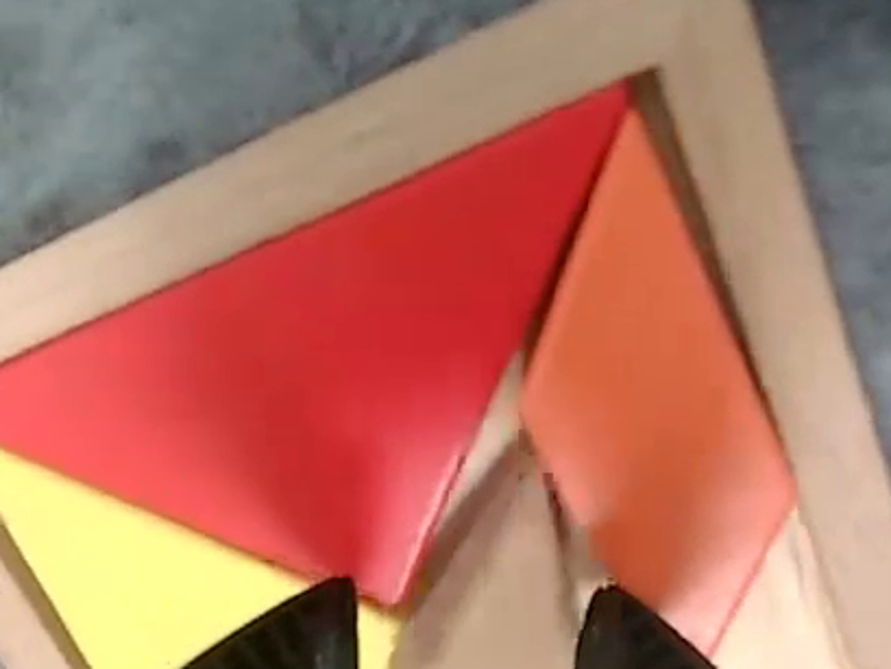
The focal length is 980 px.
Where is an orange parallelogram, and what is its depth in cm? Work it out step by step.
Pixel: (654, 423)
Endpoints: (532, 437), (741, 350)
Apparent span = sqrt((741 - 532)^2 + (437 - 350)^2) = 226 px
Real span: about 2.5 cm
Distance = focal length * real span / apparent span = 980 * 2.5 / 226 = 10.8 cm
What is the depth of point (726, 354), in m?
0.11
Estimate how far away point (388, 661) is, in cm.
13.6
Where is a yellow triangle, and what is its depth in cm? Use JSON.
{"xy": [142, 589], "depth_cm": 13.9}
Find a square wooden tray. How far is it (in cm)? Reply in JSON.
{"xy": [807, 369], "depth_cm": 11.0}
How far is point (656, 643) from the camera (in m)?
0.11
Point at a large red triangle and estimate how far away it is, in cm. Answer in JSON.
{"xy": [295, 415], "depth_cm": 11.9}
